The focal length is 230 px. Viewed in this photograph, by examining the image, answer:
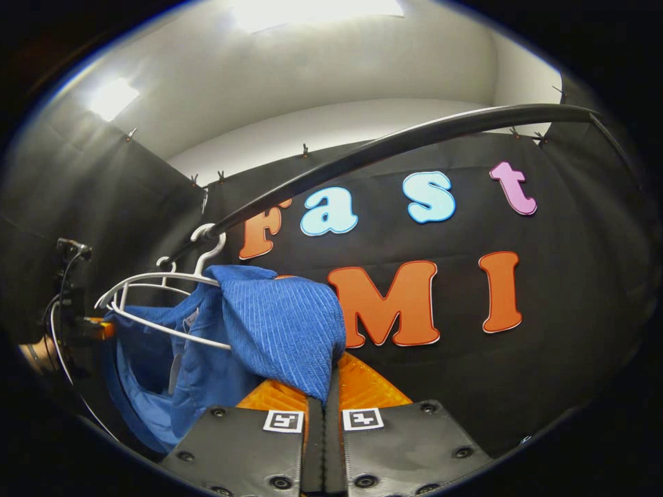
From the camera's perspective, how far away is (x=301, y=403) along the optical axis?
7.5 centimetres

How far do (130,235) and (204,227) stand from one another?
81.1 centimetres

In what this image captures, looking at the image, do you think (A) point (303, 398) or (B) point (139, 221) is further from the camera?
(B) point (139, 221)

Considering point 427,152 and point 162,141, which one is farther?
point 162,141

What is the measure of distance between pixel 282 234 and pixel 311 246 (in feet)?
0.522

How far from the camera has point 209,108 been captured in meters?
1.419

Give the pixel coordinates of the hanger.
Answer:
[152,277]

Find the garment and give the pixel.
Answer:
(282, 332)

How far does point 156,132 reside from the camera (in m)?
1.349

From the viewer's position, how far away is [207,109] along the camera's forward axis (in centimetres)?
142.2

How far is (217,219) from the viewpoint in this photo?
3.739ft

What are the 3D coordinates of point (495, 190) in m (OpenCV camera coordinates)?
(0.665, -0.266, 0.684)

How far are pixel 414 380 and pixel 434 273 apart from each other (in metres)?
0.433

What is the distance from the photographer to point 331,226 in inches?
34.75

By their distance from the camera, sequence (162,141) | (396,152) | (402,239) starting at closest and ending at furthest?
(396,152), (402,239), (162,141)

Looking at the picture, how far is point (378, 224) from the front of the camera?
819 mm

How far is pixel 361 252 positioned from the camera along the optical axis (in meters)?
0.799

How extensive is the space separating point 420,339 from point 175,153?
2770 millimetres

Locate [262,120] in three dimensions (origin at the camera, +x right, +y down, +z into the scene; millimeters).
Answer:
(-629, -1388, 1698)

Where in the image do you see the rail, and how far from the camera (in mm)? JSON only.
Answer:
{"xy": [400, 145], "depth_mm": 140}
